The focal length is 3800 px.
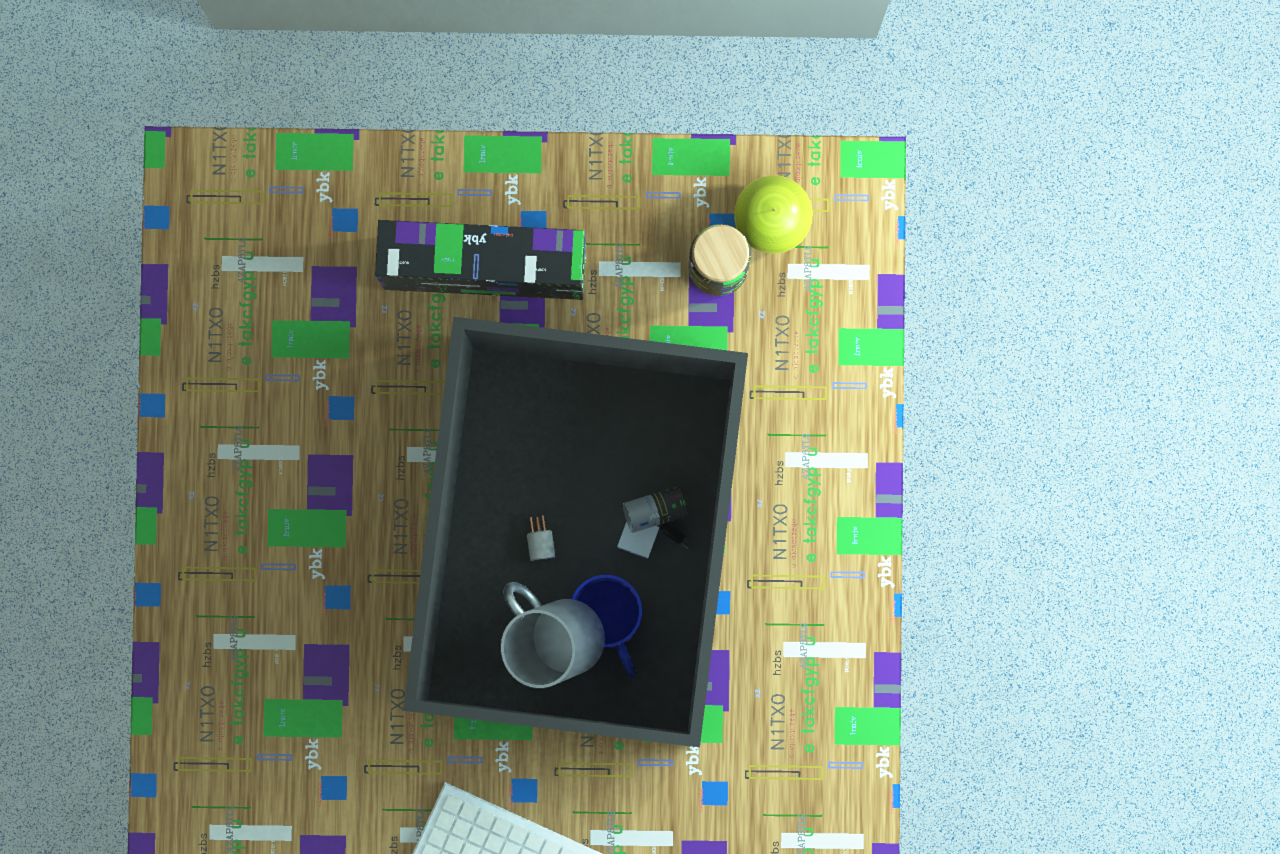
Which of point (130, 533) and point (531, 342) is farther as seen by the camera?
point (130, 533)

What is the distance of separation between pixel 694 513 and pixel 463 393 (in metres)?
0.28

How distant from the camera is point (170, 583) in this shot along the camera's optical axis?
13.249 ft

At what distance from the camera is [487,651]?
4.03m

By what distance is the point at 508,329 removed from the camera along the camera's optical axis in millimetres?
3836

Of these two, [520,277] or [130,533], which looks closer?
[520,277]

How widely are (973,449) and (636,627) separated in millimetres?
960

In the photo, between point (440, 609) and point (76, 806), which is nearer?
point (440, 609)

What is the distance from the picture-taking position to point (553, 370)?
4.05m

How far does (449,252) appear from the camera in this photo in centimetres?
391.7

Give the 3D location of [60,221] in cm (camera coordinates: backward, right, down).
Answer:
(-479.3, -73.1, -25.9)

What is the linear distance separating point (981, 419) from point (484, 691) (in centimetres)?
99.8

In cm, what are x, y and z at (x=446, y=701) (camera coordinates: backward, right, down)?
(-402.6, -20.5, 29.1)

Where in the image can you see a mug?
(549, 639)

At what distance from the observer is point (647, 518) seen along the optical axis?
3.98 metres

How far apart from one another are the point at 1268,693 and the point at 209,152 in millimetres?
1553

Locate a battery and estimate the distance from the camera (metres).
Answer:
(655,509), 3.977 metres

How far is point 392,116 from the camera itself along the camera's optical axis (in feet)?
15.75

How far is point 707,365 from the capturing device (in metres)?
3.90
